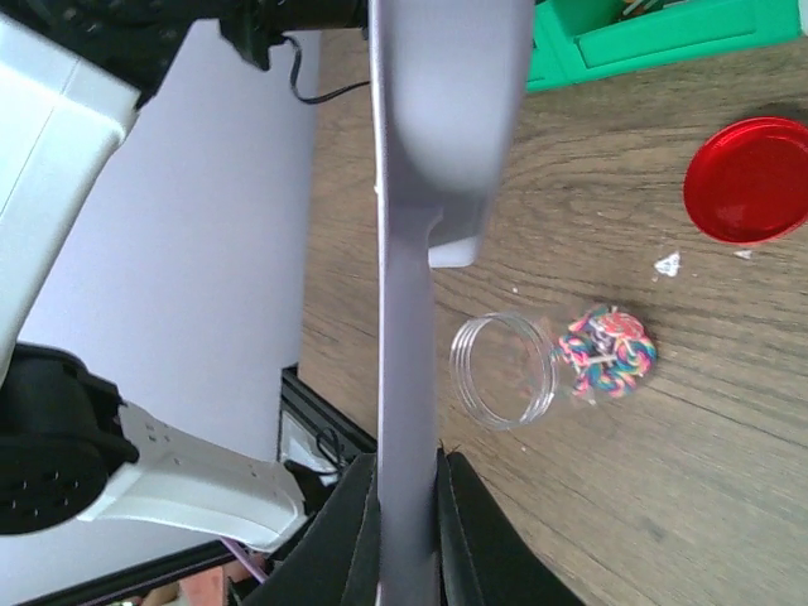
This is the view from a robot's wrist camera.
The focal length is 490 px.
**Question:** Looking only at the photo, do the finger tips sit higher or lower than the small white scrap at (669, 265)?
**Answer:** lower

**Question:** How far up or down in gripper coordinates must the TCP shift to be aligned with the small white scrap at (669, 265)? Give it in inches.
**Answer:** down 1.4

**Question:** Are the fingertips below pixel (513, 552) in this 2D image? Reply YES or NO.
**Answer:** NO

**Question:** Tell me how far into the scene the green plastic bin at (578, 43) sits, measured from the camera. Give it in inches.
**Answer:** 11.5

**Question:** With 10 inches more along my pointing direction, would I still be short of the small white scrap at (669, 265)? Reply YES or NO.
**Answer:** NO

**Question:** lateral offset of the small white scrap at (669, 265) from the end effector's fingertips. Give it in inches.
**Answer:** right 6.3

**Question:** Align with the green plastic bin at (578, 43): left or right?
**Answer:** right

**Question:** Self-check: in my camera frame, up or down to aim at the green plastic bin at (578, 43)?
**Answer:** up

